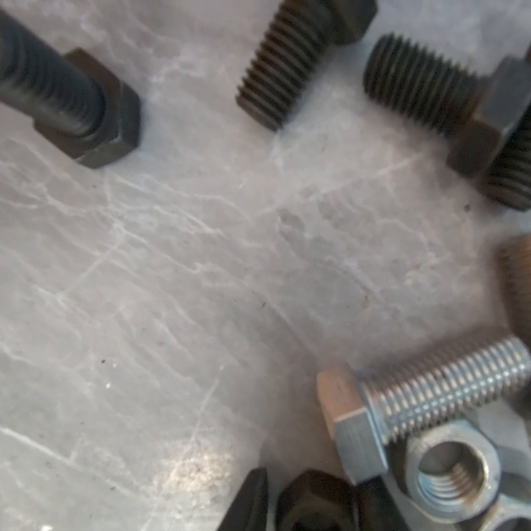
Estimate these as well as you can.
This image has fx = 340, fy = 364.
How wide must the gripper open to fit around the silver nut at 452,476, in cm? 2.5 cm
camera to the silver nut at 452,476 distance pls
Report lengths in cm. 9.2 cm
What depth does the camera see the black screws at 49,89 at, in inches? 2.6 in
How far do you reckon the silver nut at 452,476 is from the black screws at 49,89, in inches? 4.9 in
